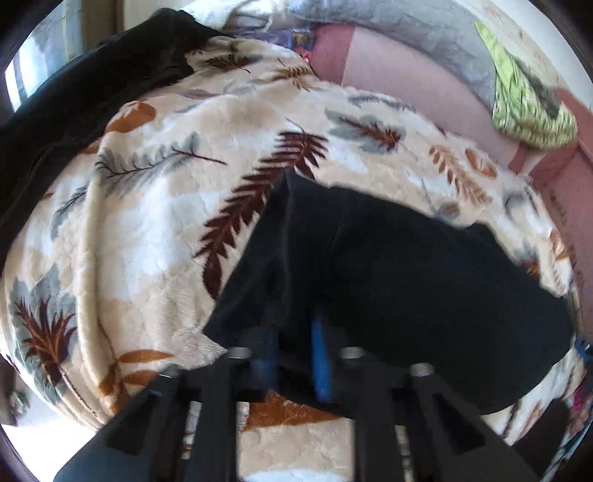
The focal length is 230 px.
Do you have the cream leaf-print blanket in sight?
yes

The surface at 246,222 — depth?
~177 millimetres

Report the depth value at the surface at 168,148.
~191 millimetres

